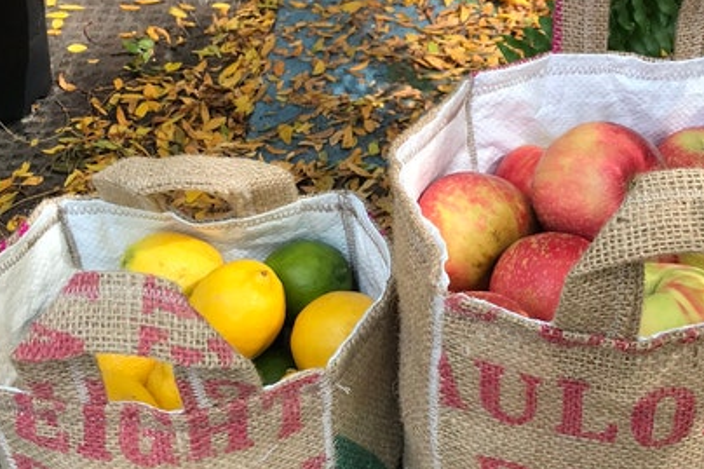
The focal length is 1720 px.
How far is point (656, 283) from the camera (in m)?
1.00
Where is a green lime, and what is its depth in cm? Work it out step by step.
Position in the image: (309, 272)
Opposite edges: (274, 272), (351, 271)
Apparent span = √((351 − 274)² + (272 − 271)²) = 77 px
Real span ≈ 5.0 cm
Distance from the camera = focal length × real span ÷ apparent span = 1720 × 5.0 ÷ 77 = 111.7 cm
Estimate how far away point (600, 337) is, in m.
0.91
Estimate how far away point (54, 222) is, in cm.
111.4
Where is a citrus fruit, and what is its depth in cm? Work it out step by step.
Position in the image: (173, 257)
Opposite edges: (124, 253), (222, 262)
Apparent span = √((222 − 124)² + (262 − 253)²) = 98 px
Real span ≈ 6.3 cm
Distance from the camera = focal length × real span ÷ apparent span = 1720 × 6.3 ÷ 98 = 110.6 cm
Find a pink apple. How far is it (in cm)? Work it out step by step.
Position in the image: (588, 175)
Opposite edges: (539, 220), (638, 133)
Apparent span = √((638 − 539)² + (220 − 133)²) = 132 px
Real span ≈ 8.2 cm
Distance from the camera = focal length × real span ÷ apparent span = 1720 × 8.2 ÷ 132 = 106.8 cm
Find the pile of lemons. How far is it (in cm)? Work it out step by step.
Position in the image: (243, 307)
Opposite edges: (96, 356), (368, 297)
Apparent span = √((368 − 96)² + (356 − 297)²) = 278 px
Real span ≈ 17.6 cm
Distance from the camera = focal length × real span ÷ apparent span = 1720 × 17.6 ÷ 278 = 108.9 cm
